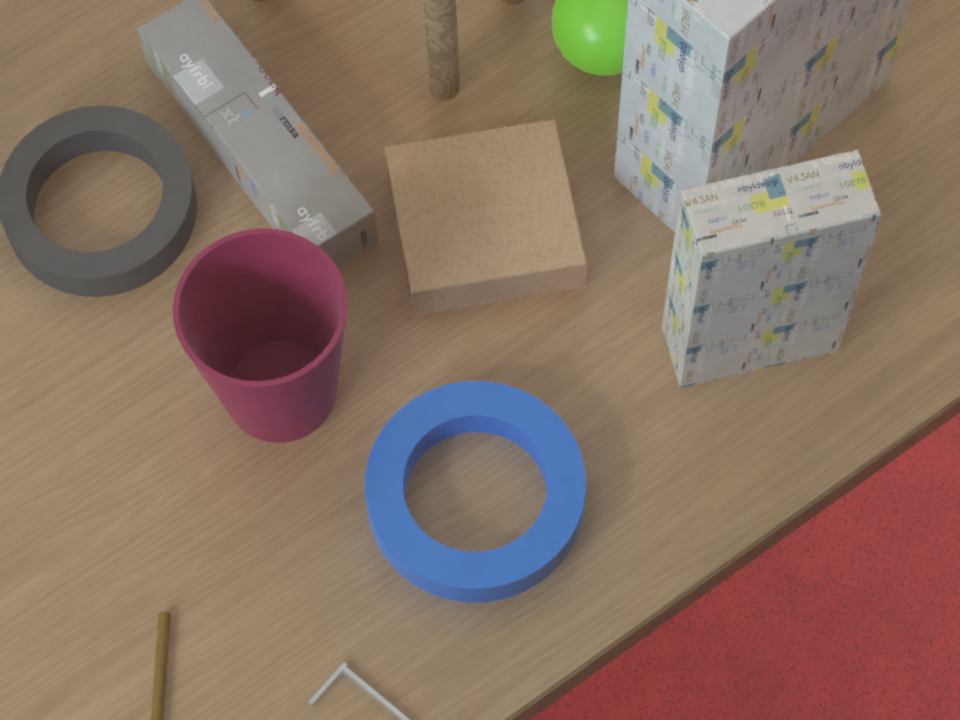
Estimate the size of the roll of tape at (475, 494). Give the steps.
Real span ≈ 11.9 cm
Endpoints: (475, 381), (475, 602)
Span in the image = 602 − 381 = 221 px
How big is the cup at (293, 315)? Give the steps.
Real span ≈ 8.5 cm
Endpoints: (204, 378), (342, 281)
Span in the image = √((342 − 204)² + (378 − 281)²) = 169 px
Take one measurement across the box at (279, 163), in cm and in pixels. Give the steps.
Real span ≈ 17.9 cm
Endpoints: (162, 14), (353, 257)
Span in the image = √((353 − 162)² + (257 − 14)²) = 309 px
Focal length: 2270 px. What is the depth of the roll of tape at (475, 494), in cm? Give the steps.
Distance = focal length × real span / span in the image = 2270 × 11.9 / 221 = 122.2 cm
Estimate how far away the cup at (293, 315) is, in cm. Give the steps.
Distance = focal length × real span / span in the image = 2270 × 8.5 / 169 = 114.2 cm
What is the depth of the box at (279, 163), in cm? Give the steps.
Distance = focal length × real span / span in the image = 2270 × 17.9 / 309 = 131.5 cm
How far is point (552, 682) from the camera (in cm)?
116.9
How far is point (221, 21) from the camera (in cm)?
128.6
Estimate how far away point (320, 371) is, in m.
1.139
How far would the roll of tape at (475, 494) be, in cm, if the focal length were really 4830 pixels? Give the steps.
Distance = focal length × real span / span in the image = 4830 × 11.9 / 221 = 260.1 cm
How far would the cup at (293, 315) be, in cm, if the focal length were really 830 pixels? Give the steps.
Distance = focal length × real span / span in the image = 830 × 8.5 / 169 = 41.7 cm
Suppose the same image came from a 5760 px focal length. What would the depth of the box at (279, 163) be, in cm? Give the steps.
Distance = focal length × real span / span in the image = 5760 × 17.9 / 309 = 333.7 cm
